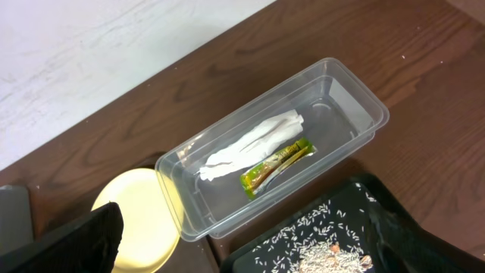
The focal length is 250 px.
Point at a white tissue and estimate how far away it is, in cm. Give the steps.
Pixel: (280, 128)
Opposite edges: (203, 179), (300, 115)
Span in pixels = sqrt((300 - 203)^2 + (179 - 115)^2) = 116 px
Physical span ≈ 19.9 cm
Depth = focal length * physical span / span in pixels = 250 * 19.9 / 116 = 42.9 cm
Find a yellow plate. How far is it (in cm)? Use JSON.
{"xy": [150, 232], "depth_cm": 43.5}
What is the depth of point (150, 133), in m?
0.511
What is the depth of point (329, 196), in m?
0.392
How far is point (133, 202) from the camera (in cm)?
46.2
